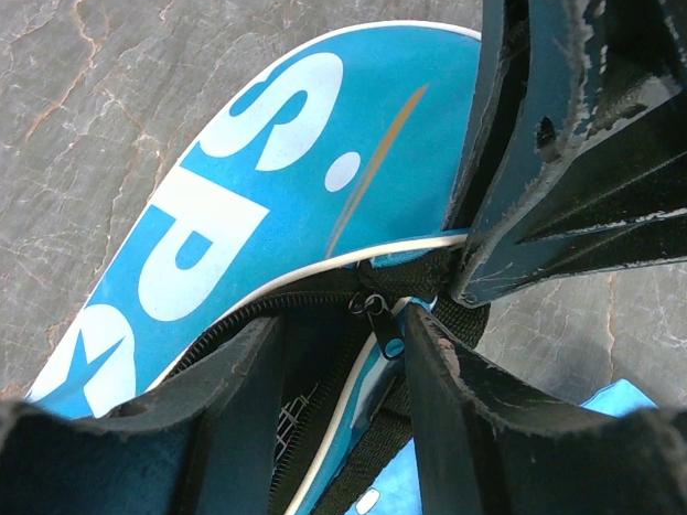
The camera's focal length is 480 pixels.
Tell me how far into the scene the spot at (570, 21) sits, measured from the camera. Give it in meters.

0.061 meters

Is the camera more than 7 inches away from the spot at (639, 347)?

yes

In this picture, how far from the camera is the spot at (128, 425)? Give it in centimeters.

6.1 centimeters

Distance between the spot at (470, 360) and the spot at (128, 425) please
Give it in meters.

0.066 meters

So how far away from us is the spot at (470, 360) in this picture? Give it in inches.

3.9 inches

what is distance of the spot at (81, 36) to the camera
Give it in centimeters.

33.2 centimeters

